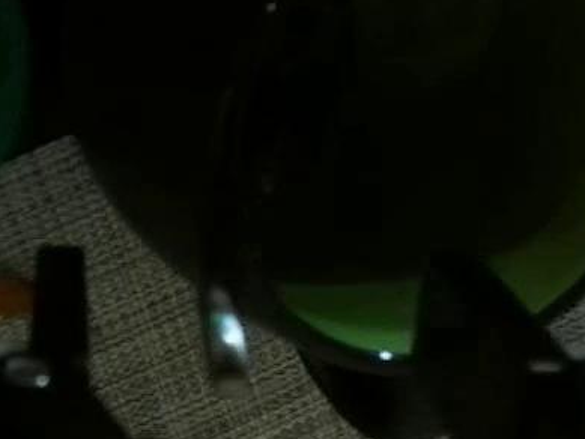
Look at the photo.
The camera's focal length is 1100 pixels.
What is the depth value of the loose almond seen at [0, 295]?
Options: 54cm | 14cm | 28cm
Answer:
28cm
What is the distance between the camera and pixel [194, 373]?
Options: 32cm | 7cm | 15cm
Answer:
32cm
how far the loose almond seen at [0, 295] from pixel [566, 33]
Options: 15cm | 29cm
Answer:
15cm
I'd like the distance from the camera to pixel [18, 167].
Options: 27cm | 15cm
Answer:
27cm
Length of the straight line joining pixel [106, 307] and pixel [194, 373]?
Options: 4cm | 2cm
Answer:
4cm
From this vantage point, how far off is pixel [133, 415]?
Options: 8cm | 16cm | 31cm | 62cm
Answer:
31cm
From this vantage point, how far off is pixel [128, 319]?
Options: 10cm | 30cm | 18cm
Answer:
30cm
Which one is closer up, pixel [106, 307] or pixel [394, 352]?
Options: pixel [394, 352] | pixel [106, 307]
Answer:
pixel [394, 352]
